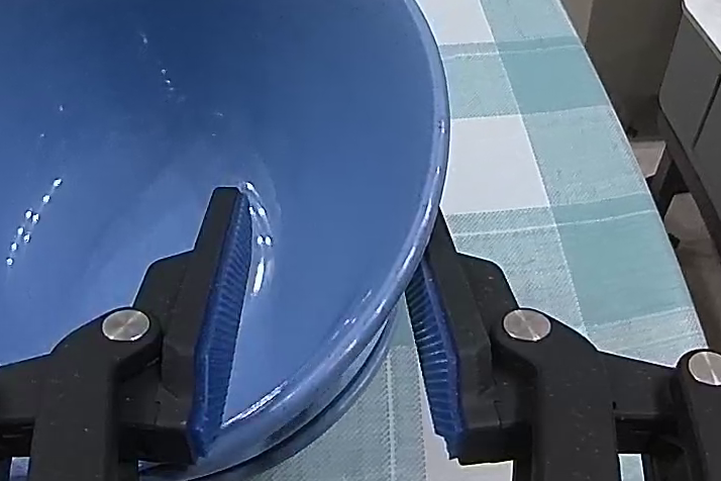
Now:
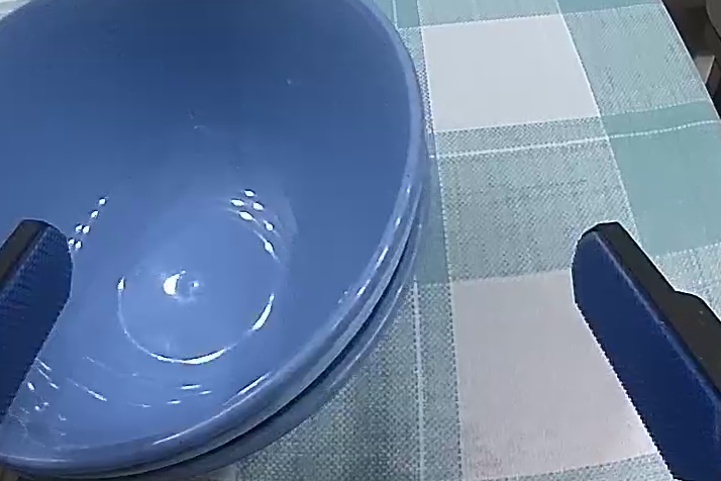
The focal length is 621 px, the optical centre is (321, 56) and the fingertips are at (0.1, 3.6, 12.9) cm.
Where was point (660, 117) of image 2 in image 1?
[603, 208]
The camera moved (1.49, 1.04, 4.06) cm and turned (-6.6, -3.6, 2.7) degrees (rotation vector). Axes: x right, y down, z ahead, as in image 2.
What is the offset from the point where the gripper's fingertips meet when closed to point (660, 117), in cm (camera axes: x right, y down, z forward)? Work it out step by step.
Same point in image 1: (603, 208)
Lens distortion: too large to triangulate
Depth ≈ 25.0 cm
Right of the camera ≈ 15.3 cm
Down from the camera ≈ 2.8 cm
From the fingertips = (right, down, depth) − fingertips = (15.3, 2.8, 25.0) − (0.1, 3.6, 12.9) = (15.2, -0.8, 12.1) cm
Is that point where the fingertips would close? no
